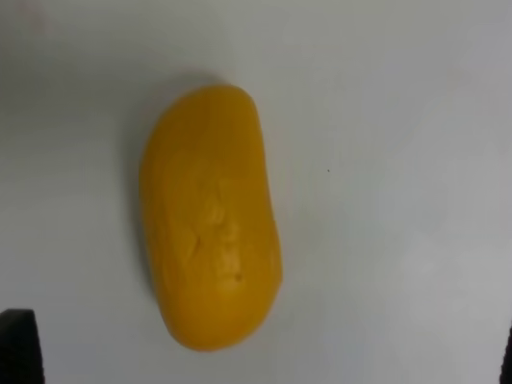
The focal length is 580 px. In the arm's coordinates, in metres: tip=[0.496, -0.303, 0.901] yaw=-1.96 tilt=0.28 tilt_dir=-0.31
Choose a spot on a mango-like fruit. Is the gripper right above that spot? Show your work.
Mango-like fruit: at (209, 226)
Spot straight below the gripper: (276, 243)
Error right in the picture ≈ -0.027 m
Error up in the picture ≈ 0.011 m
Picture right, in the arm's axes = (cos(yaw), sin(yaw)) = (cos(-1.96), sin(-1.96)) = (-0.379, -0.925)
Picture up, in the arm's axes = (-sin(yaw), cos(yaw)) = (0.925, -0.379)
Move = error right * picture right + error up * picture up = -0.027 * (-0.379, -0.925) + 0.011 * (0.925, -0.379) = (0.020, 0.021) m
Target = tip + move = (0.496, -0.303) + (0.020, 0.021) = (0.516, -0.282) m
Length of the move = sqrt(0.020^2 + 0.021^2) = 0.029 m
Lined up (within 0.02 m)? 0.029 >= 0.02, so no
